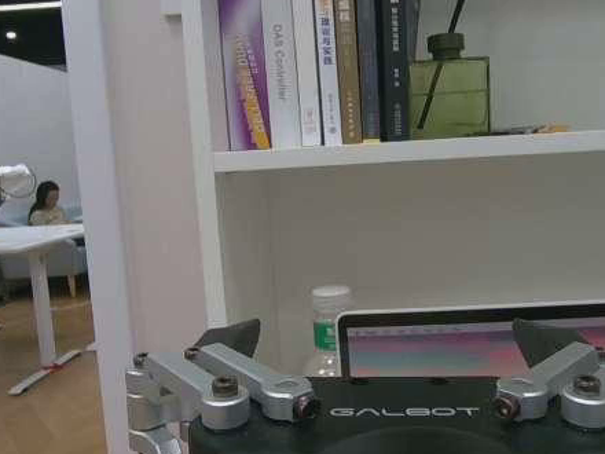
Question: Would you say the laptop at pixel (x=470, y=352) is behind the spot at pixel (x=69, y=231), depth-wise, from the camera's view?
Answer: nope

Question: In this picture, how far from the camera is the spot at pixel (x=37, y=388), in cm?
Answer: approximately 293.3 centimetres

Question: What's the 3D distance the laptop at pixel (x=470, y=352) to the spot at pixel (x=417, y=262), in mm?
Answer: approximately 320 millimetres

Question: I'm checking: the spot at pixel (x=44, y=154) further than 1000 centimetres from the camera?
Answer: nope

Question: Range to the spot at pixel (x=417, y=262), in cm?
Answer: approximately 73.3 centimetres

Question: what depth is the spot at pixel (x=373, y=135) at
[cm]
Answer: approximately 53.3 centimetres

